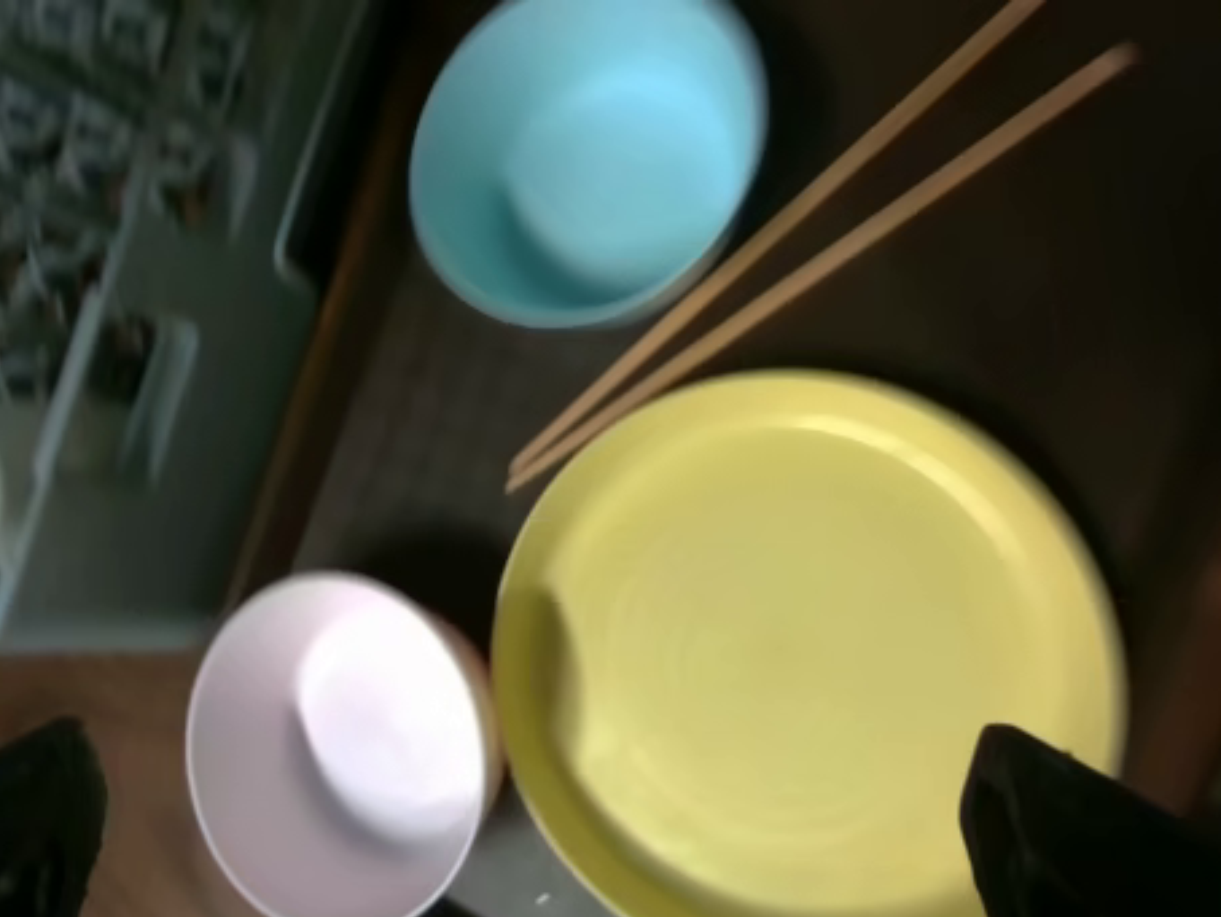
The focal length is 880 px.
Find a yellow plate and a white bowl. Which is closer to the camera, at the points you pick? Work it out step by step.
Yellow plate: at (802, 592), depth ≈ 28.5 cm
White bowl: at (342, 743), depth ≈ 34.2 cm
Comparison: 28.5 < 34.2
Closer: yellow plate
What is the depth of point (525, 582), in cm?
30.8
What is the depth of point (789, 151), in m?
0.305
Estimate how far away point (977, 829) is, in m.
0.093
